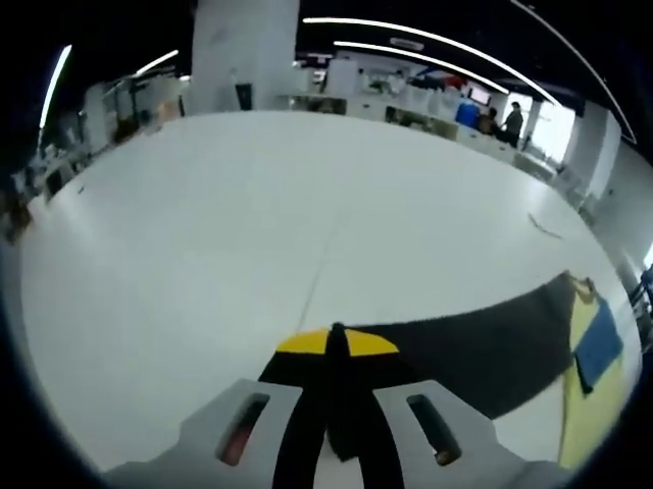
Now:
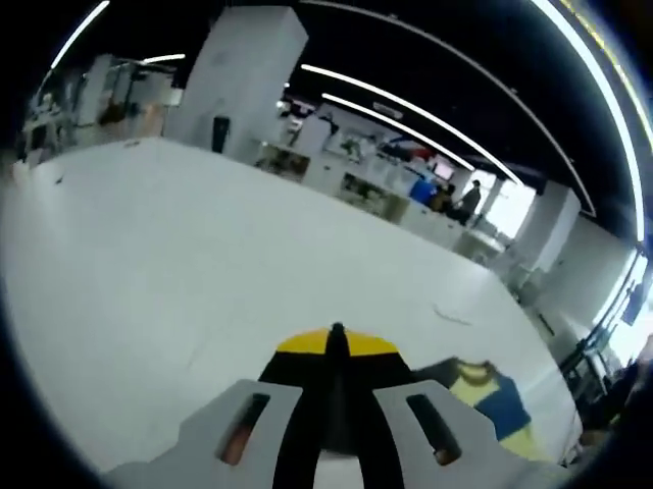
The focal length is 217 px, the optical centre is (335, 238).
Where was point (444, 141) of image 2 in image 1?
[472, 66]
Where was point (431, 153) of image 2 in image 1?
[462, 80]
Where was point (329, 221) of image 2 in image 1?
[398, 141]
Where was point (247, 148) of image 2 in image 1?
[276, 104]
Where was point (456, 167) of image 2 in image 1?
[491, 91]
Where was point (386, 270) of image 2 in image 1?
[476, 182]
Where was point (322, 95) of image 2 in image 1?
[335, 43]
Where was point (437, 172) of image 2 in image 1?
[474, 97]
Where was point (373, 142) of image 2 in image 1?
[401, 77]
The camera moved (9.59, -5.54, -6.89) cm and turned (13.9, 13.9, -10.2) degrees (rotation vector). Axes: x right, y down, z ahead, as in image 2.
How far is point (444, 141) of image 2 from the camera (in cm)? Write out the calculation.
Same point in image 1: (472, 66)
Lens distortion: too large to triangulate
Depth ≈ 576.4 cm
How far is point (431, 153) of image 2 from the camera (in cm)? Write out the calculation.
Same point in image 1: (462, 80)
Lens distortion: too large to triangulate
Depth ≈ 602.2 cm
